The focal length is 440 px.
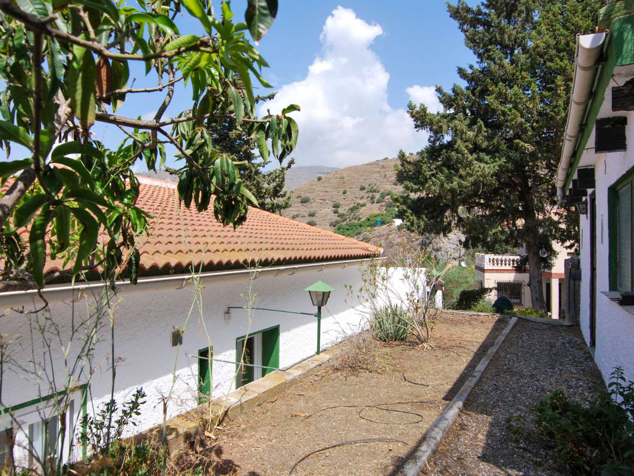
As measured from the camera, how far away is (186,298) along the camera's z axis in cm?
609

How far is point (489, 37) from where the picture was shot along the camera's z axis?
20.3m

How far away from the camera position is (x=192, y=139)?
3.12 meters

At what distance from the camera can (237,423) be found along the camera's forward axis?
498 centimetres

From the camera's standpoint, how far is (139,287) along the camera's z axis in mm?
5184

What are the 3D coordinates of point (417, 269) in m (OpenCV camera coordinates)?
(2.31, 0.71, 10.20)

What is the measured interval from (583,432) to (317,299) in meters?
4.52

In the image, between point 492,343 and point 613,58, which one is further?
point 492,343

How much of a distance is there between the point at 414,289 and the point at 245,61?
8200 millimetres

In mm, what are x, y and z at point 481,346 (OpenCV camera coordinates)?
(3268, 2166, 8891)

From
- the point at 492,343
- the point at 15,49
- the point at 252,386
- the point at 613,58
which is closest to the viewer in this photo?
the point at 15,49

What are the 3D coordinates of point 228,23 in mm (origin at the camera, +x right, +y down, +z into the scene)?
(-323, -781, 1593)

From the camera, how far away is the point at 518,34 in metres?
19.7

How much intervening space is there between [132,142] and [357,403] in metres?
4.09

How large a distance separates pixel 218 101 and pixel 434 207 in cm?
1777

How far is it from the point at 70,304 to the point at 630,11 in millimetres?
5339

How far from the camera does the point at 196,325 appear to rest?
639 centimetres

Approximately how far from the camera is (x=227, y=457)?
4188 millimetres

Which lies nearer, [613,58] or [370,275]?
[613,58]

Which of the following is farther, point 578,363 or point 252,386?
point 578,363

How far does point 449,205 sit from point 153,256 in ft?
52.4

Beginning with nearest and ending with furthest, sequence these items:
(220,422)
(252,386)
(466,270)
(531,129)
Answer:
(220,422) < (252,386) < (531,129) < (466,270)

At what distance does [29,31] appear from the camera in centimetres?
181
